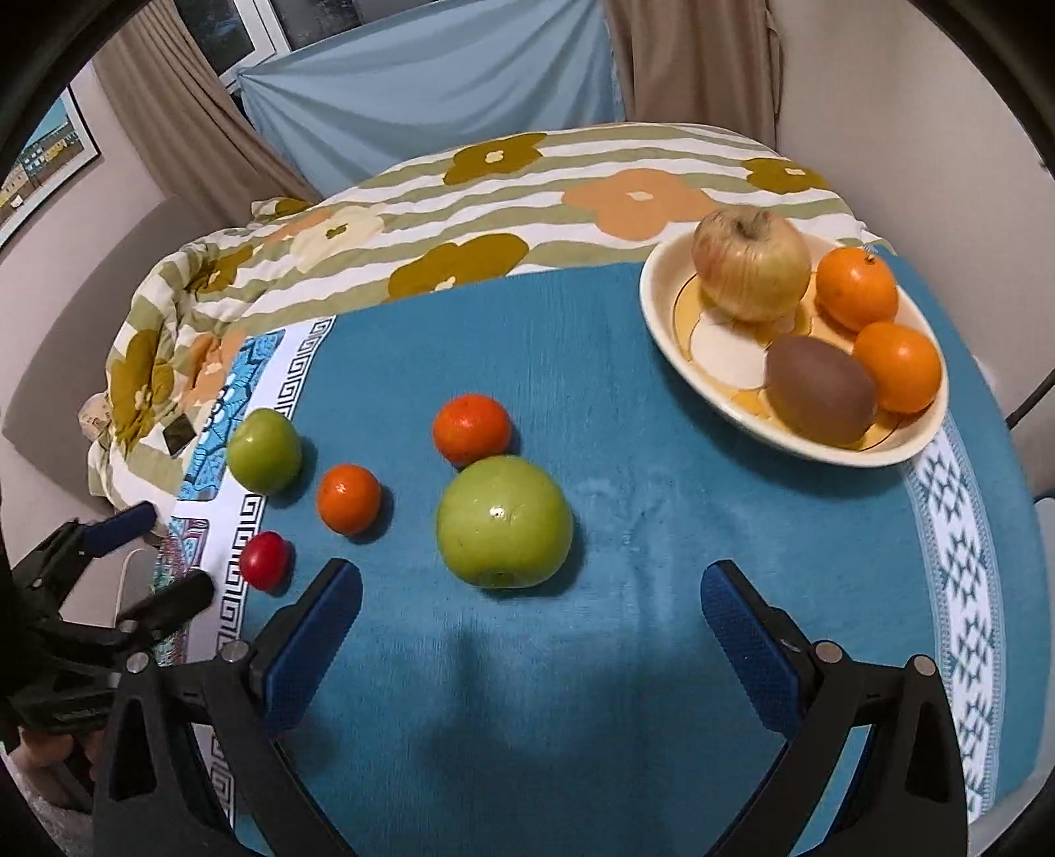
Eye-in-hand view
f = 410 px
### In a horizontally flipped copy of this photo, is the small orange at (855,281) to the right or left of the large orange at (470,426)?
Left

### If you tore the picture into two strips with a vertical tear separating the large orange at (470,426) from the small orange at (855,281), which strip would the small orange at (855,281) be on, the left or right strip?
Right

